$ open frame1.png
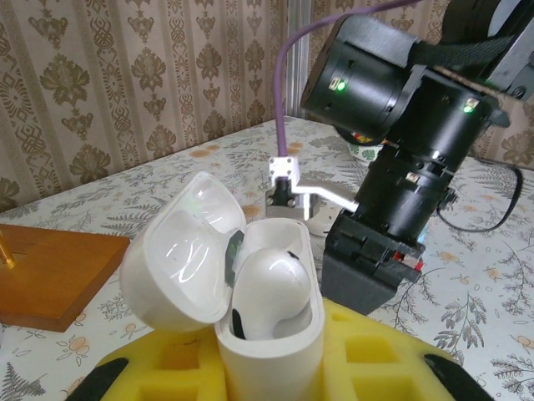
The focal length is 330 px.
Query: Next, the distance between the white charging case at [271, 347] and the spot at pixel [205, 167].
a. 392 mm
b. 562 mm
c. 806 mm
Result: b. 562 mm
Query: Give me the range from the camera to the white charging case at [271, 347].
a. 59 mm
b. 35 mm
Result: a. 59 mm
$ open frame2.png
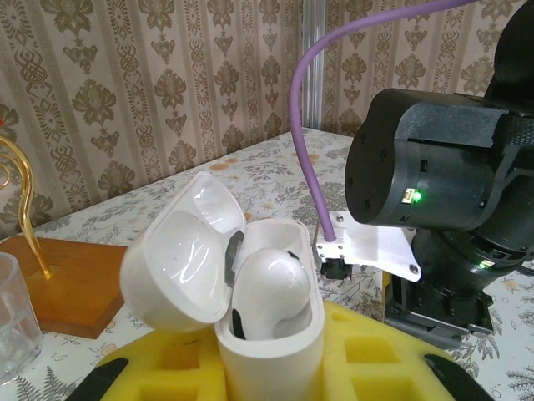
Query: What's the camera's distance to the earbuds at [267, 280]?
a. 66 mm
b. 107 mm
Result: a. 66 mm
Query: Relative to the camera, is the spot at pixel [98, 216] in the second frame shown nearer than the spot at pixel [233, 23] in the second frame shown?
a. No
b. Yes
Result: b. Yes
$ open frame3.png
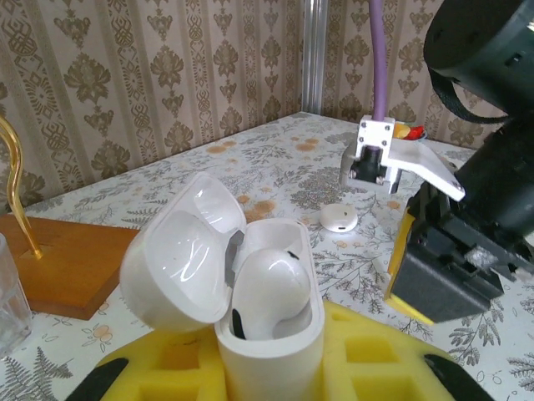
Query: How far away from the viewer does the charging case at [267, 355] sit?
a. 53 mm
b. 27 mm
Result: a. 53 mm
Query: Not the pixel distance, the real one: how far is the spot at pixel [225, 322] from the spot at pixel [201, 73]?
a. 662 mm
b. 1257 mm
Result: a. 662 mm
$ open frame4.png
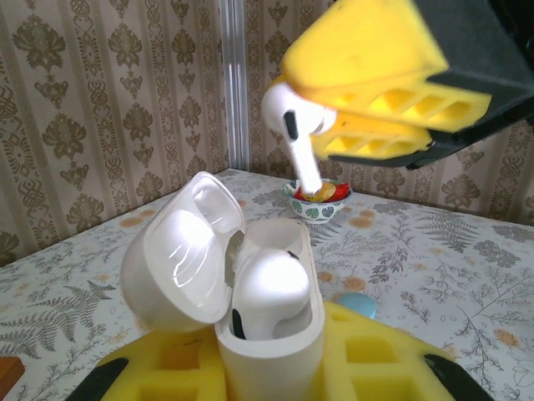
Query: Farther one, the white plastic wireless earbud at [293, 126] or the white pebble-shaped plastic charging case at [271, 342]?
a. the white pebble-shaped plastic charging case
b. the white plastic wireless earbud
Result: b. the white plastic wireless earbud
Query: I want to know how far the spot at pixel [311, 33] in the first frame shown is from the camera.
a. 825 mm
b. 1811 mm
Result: a. 825 mm
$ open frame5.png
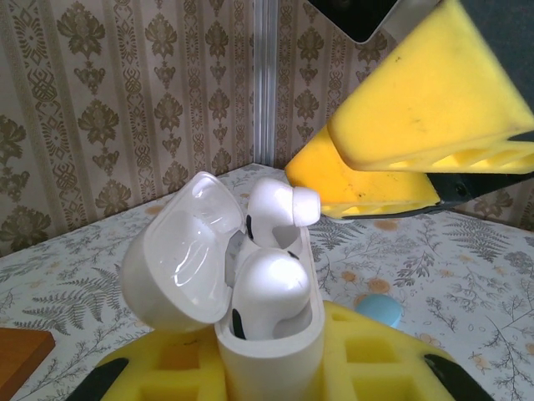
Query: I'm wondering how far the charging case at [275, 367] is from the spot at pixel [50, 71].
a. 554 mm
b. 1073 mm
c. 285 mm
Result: a. 554 mm
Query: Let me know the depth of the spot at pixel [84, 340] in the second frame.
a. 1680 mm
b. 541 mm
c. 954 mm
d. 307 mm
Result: d. 307 mm
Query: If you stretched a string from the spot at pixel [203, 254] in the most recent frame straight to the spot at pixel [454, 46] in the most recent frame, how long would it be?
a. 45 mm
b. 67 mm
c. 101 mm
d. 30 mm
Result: b. 67 mm
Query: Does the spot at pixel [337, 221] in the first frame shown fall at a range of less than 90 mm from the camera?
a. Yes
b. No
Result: b. No
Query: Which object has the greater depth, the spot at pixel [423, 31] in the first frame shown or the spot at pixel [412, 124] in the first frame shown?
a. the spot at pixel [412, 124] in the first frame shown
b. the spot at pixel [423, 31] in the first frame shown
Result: b. the spot at pixel [423, 31] in the first frame shown
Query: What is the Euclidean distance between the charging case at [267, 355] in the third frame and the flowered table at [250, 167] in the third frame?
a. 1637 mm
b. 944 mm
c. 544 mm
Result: c. 544 mm
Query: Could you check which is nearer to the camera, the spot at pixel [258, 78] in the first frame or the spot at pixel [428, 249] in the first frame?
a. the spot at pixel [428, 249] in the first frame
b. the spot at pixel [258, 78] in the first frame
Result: a. the spot at pixel [428, 249] in the first frame
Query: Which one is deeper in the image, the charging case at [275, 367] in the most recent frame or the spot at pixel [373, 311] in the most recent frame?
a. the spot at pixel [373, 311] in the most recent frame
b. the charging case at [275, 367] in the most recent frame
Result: a. the spot at pixel [373, 311] in the most recent frame
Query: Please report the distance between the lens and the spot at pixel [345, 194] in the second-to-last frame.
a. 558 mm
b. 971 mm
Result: a. 558 mm
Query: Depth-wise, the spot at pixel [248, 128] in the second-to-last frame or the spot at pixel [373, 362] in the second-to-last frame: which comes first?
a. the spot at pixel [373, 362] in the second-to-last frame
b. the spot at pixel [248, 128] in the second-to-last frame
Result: a. the spot at pixel [373, 362] in the second-to-last frame
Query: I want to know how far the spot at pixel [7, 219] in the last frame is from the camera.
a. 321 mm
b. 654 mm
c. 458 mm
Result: c. 458 mm
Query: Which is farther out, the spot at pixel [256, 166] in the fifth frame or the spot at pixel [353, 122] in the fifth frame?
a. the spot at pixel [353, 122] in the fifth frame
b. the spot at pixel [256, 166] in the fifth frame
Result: b. the spot at pixel [256, 166] in the fifth frame
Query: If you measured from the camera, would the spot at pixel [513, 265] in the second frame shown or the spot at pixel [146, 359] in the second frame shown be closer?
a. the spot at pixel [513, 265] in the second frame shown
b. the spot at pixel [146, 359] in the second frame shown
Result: b. the spot at pixel [146, 359] in the second frame shown
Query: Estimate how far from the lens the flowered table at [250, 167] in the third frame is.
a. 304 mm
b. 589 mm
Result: b. 589 mm
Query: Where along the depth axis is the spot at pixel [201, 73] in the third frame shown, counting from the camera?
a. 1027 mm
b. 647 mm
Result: b. 647 mm
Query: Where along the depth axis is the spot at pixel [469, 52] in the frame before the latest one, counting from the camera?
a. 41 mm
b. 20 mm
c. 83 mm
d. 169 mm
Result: c. 83 mm
